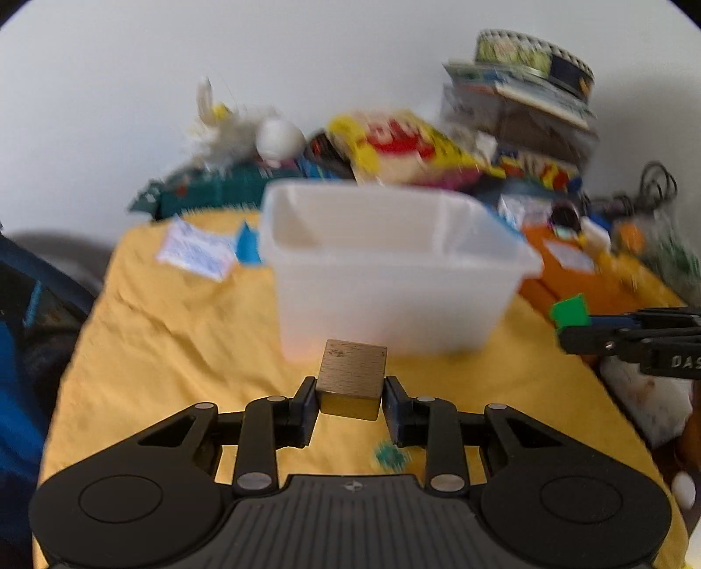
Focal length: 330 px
Which is the closer of the two, the yellow cloth located at (175, 350) or the yellow-and-red packet located at (394, 149)?
yellow cloth
How long would a straight line from the orange box located at (582, 280) to the translucent white plastic bin located at (394, 272) be, in centimetres? Roughly is fine. Digits only.
32
Give an estimate of the distance between the yellow cloth located at (175, 350) and the yellow-and-red packet located at (394, 149). [centimetres] Roughly is fine. Digits only.
44
Let me know the depth of the wooden cube located at (351, 380). [centimetres] Roughly is fine. Digits only.
14
Please tell me the depth of the orange box located at (582, 280) as seen from the camera. [centimetres] Roughly is fine. Digits only.
38
Depth reading at the printed white sachet located at (194, 254), in centimetres? Roughly is fine. Digits only.
42
camera to point (290, 49) distance pls
[centimetres] Roughly is fine. Digits only.
52
